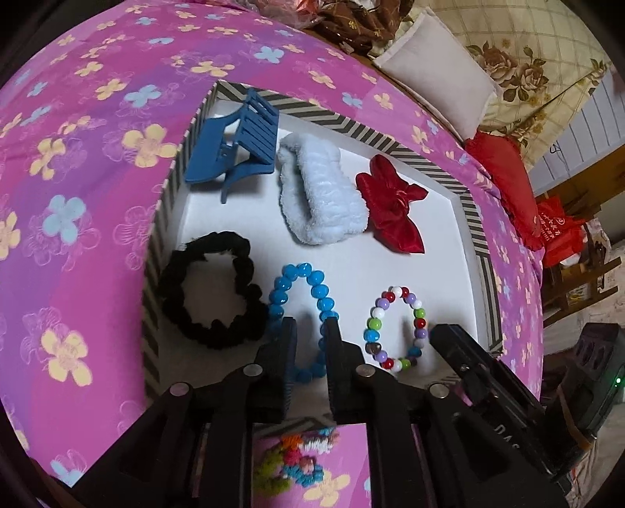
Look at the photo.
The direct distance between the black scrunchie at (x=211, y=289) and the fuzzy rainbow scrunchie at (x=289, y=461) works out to 11.4 cm.
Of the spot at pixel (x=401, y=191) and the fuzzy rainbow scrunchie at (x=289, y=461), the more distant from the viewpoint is the spot at pixel (x=401, y=191).
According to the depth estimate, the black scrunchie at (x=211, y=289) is 12.9 cm from the camera.
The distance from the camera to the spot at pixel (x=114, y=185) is 11.6 cm.
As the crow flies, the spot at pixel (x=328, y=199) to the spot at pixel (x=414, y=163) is 16.1 cm.
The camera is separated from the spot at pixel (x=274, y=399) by 6.7 cm.
